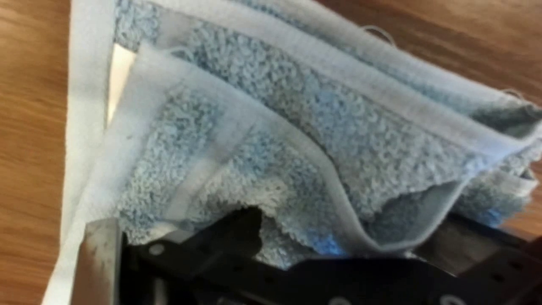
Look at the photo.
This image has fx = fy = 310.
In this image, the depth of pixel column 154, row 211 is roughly 5 in.
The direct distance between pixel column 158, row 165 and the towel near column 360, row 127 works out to 3 in.
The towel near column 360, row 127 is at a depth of 4 in.
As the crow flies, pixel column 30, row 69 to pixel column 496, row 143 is 6 in.
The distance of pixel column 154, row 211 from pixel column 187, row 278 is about 2 in.
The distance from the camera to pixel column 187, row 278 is 3 in.
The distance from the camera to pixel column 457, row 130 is 4 in.
